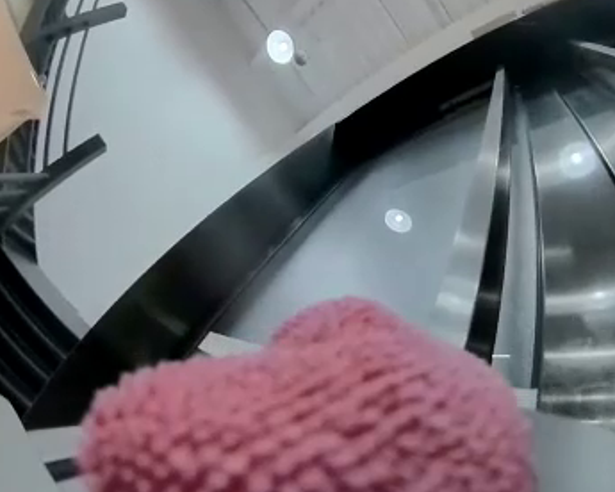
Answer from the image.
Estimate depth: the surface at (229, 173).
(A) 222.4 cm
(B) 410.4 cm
(B)
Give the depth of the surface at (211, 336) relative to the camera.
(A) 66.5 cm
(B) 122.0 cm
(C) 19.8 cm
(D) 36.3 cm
(A)
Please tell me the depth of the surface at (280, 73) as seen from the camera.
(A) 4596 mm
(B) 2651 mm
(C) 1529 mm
(A)
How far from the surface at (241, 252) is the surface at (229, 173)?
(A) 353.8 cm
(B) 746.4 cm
(A)
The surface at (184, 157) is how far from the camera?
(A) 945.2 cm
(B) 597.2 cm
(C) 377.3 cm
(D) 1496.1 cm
(C)
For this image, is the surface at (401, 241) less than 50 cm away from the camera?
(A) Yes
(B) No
(A)
